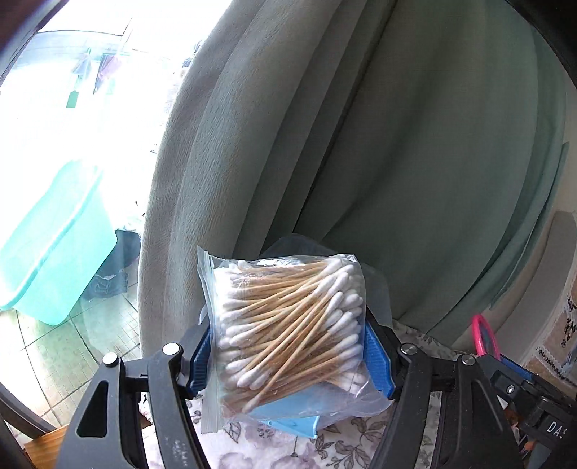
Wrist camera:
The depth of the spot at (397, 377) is 61 mm.
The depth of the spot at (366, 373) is 88 mm.
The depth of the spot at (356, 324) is 92 mm.
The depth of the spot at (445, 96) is 283 mm.
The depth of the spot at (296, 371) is 82 mm.
